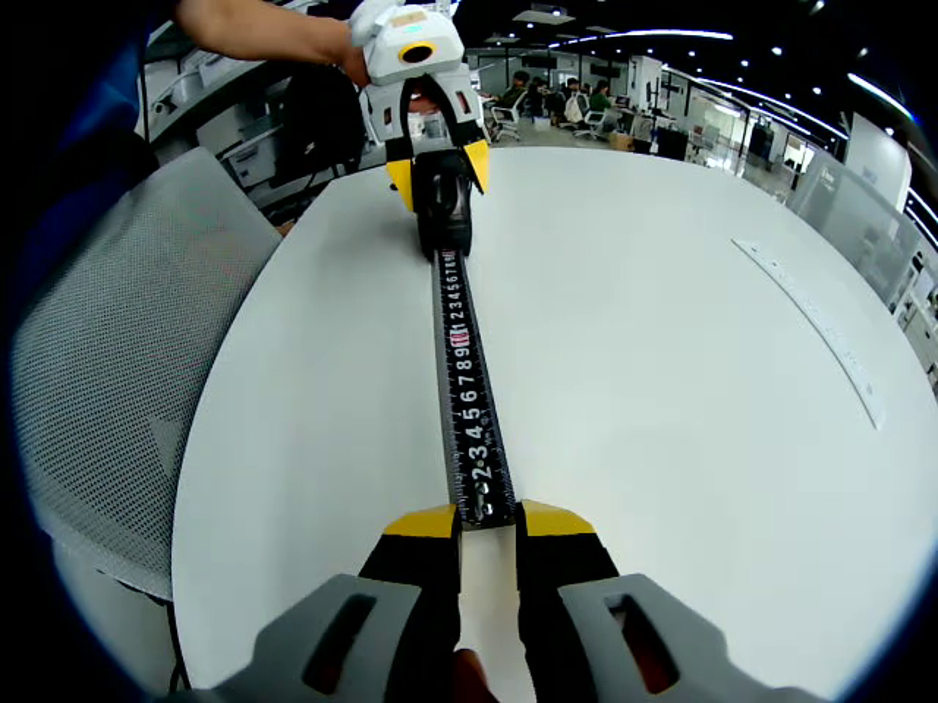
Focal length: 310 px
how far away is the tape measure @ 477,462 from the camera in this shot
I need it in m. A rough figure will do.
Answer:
Estimated at 0.12 meters.
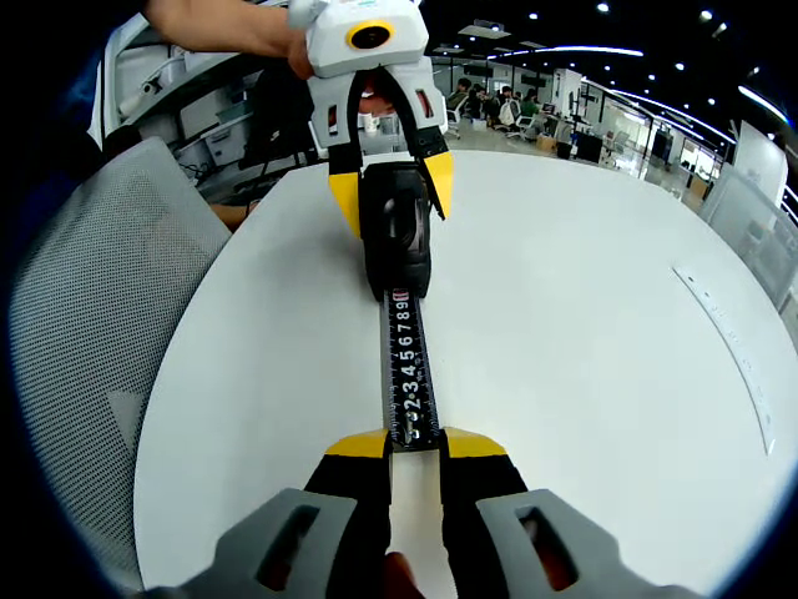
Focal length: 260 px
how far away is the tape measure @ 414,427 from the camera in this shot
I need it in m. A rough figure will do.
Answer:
Estimated at 0.11 meters.
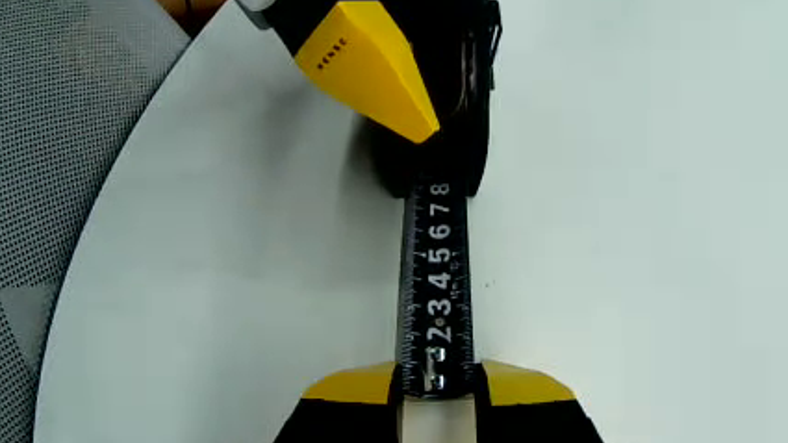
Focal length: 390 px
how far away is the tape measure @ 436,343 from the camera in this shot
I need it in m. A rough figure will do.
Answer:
Estimated at 0.12 meters.
